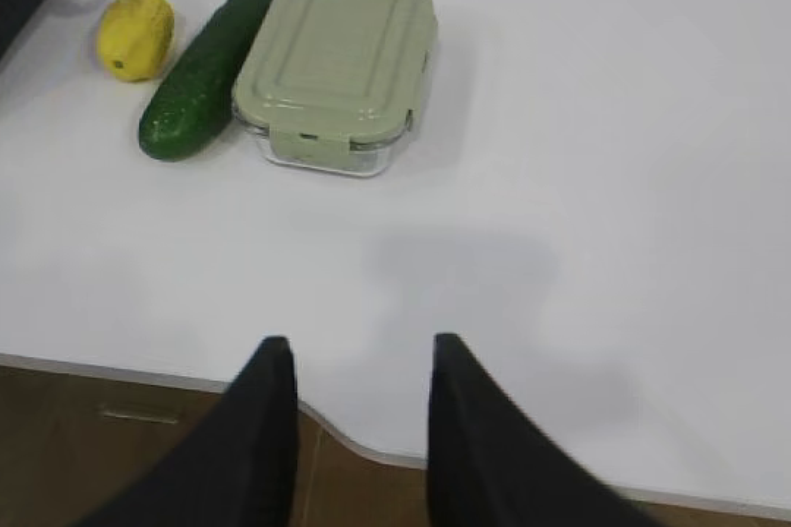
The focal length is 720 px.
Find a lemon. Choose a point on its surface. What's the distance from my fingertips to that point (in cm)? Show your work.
Where the fingertips would meet: at (358, 384), depth ≈ 12.1 cm
Lemon: at (135, 37), depth ≈ 46.6 cm
Ahead = object depth − fingertip depth = 46.6 − 12.1 = 34.5 cm
Right of the fingertips ≈ -14.7 cm
Down from the fingertips ≈ -15.2 cm
Straight-line distance = √(ahead² + right² + down²) = √(34.5² + (-14.7)² + (-15.2)²) = 40.5 cm
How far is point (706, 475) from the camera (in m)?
0.336
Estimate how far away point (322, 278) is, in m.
0.401
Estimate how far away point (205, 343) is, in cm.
38.0
